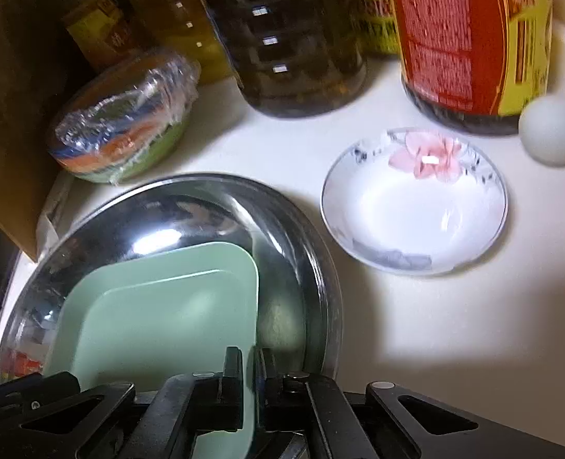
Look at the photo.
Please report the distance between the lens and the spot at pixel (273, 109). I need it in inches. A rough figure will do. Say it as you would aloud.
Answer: twelve inches
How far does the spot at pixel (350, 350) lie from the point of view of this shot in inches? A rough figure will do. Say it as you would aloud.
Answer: seven inches
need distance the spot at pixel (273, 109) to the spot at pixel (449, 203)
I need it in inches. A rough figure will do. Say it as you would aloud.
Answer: six inches
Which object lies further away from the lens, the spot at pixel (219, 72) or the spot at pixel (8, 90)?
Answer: the spot at pixel (219, 72)
